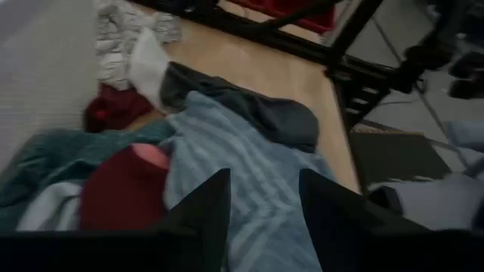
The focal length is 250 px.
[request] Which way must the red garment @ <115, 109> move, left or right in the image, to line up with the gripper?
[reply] right
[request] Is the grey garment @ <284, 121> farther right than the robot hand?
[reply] yes
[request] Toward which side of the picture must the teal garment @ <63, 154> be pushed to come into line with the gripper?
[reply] right
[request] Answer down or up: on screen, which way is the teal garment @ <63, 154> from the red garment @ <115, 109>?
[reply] down
